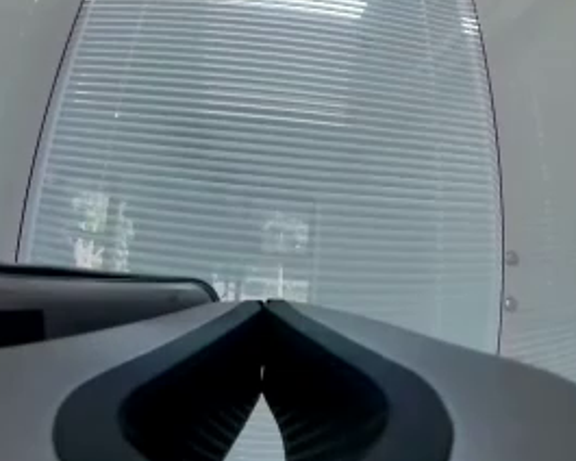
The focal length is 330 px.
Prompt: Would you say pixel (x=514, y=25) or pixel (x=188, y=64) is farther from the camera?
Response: pixel (x=514, y=25)

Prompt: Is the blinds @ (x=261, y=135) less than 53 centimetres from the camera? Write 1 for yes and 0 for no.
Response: 0

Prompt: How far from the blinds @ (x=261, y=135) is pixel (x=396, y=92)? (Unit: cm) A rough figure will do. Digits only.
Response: 34

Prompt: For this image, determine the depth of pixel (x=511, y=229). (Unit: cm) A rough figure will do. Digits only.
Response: 76

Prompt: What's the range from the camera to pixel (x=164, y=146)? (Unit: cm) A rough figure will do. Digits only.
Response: 66

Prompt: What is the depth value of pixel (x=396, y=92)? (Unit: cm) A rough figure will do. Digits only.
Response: 72

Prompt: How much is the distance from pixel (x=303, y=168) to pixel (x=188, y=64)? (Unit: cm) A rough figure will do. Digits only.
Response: 36

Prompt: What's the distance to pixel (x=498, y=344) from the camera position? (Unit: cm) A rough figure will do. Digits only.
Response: 76

